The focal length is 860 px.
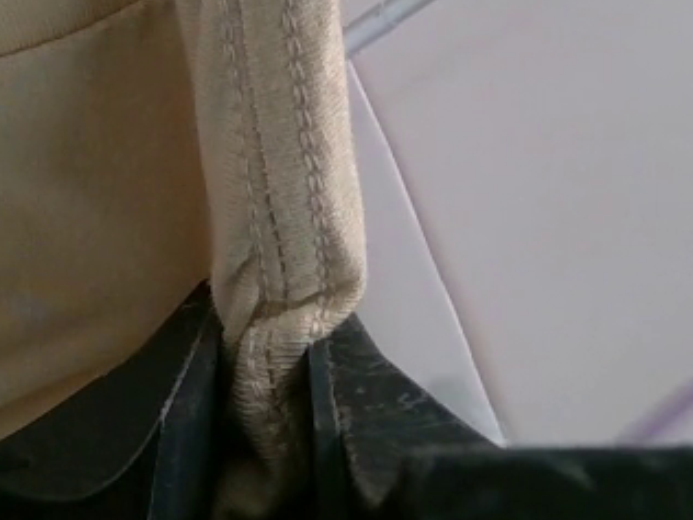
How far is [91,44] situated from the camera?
13.5cm

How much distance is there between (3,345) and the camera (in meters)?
0.150

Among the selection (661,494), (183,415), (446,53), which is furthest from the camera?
(446,53)

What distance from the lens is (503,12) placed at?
765 millimetres

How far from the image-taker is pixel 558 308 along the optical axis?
780 millimetres

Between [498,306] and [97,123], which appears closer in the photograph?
[97,123]

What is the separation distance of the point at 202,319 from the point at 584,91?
2.218ft

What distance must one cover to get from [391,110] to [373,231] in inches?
4.72

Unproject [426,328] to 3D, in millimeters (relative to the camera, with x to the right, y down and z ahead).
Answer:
(76, 64, 841)

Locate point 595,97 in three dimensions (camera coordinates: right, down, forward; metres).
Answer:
(0.212, -0.139, 0.737)

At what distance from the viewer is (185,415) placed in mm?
89

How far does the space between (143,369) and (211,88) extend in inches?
1.35

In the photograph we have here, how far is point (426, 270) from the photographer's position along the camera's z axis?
833mm

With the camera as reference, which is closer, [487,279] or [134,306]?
[134,306]

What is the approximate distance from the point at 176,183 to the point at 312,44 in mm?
50

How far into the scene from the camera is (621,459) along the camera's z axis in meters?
0.035

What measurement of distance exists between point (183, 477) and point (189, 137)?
0.069 meters

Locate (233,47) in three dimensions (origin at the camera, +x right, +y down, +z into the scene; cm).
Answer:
(-1.3, -2.5, 9.8)

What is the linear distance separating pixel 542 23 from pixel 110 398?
720mm

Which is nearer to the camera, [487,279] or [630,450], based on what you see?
[630,450]

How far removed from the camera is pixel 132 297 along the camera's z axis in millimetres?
149

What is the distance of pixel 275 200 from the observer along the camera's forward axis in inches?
4.06

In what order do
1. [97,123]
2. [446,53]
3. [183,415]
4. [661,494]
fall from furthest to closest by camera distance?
1. [446,53]
2. [97,123]
3. [183,415]
4. [661,494]
